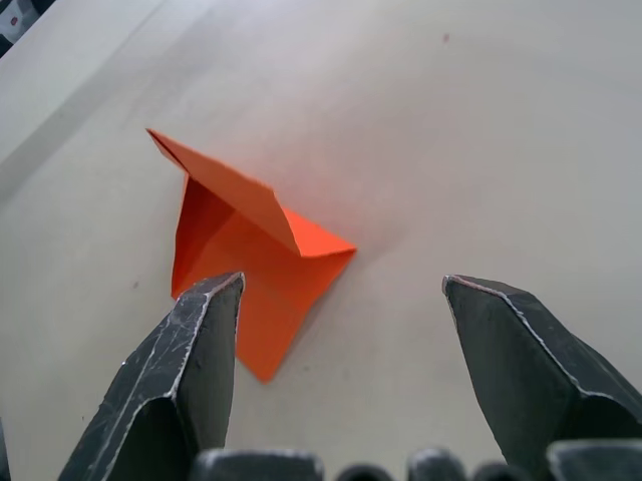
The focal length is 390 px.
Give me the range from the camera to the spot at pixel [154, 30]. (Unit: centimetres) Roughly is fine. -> About 38 centimetres
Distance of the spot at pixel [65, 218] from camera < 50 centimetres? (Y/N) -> Y
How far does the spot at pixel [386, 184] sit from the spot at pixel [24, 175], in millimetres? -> About 353 millimetres
